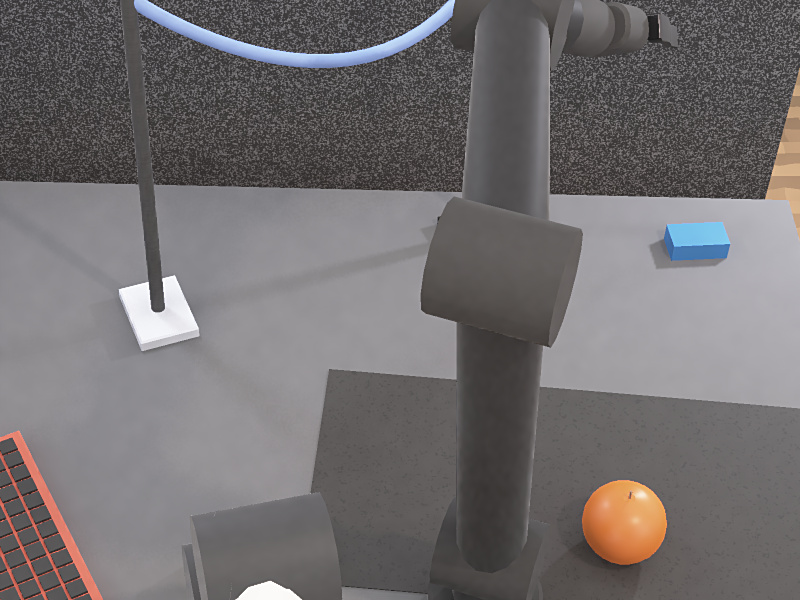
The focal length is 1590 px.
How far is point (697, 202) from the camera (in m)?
1.895
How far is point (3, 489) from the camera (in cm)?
152.8
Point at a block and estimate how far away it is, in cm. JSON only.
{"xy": [696, 241], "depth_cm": 181.2}
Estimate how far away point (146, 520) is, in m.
1.530
